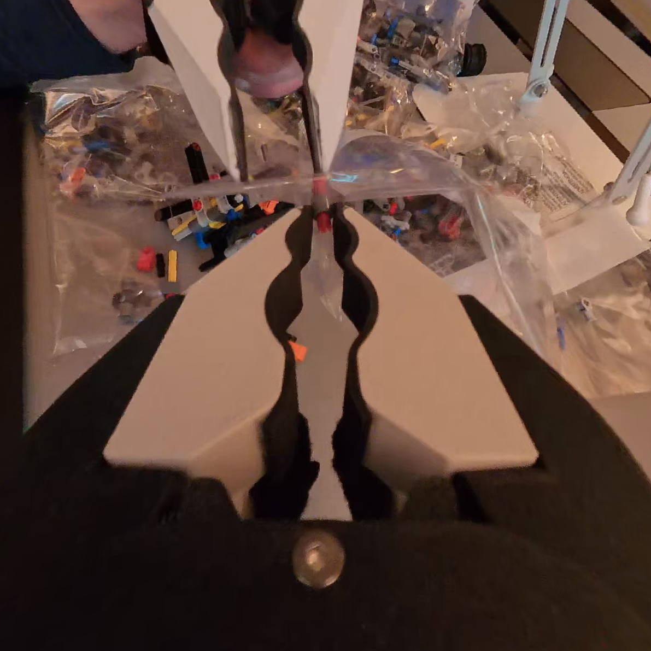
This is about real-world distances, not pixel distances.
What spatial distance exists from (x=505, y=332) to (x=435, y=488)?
0.038 meters

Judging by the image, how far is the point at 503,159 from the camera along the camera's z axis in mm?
362

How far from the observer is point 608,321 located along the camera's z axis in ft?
1.016

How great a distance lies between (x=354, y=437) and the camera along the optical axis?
26.0 centimetres

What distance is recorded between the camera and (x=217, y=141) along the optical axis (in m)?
0.131

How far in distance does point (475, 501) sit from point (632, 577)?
0.018 m

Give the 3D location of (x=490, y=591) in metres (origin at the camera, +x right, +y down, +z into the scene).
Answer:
(0.017, 0.027, 0.053)

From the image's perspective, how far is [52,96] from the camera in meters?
0.288

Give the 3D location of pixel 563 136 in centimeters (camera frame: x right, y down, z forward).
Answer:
(22.8, -18.6, 39.7)

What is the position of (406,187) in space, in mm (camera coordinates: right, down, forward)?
(35, -62, 182)

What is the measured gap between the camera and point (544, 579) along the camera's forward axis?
0.054 metres

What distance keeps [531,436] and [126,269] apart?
10.56 inches

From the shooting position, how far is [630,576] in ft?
0.190

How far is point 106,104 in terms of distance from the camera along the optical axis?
11.33 inches

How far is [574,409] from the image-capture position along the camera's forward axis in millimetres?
75
